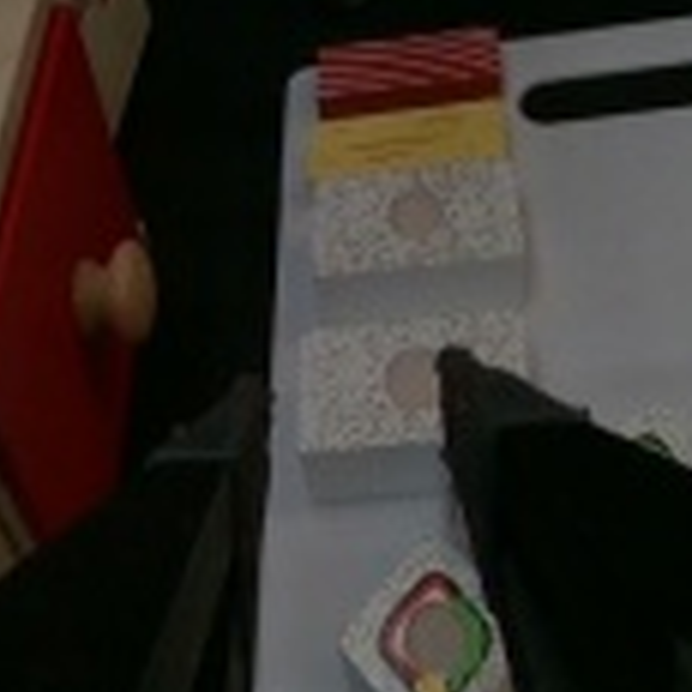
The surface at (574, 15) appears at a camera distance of 38 centimeters.
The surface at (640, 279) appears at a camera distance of 31 centimeters.
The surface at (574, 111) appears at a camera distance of 35 centimeters.
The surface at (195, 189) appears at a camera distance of 36 centimeters.
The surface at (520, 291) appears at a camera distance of 30 centimeters.
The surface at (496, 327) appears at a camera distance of 28 centimeters.
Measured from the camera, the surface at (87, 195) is 28 centimeters away.
